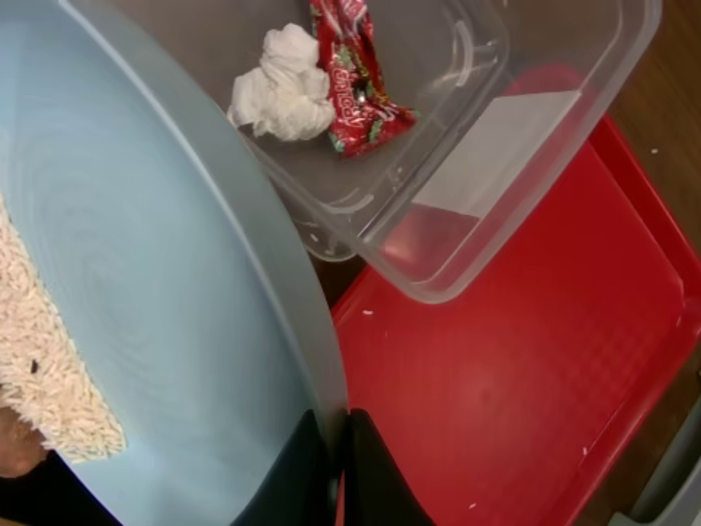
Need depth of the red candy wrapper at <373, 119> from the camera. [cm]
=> Depth: 26.2 centimeters.
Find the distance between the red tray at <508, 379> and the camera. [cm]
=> Roughly 35.8 centimeters from the viewpoint.
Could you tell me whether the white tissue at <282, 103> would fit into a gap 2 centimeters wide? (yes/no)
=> no
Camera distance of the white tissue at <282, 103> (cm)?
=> Somewhere near 22.7 centimeters.
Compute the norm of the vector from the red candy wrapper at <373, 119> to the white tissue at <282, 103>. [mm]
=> It's about 58 millimeters.
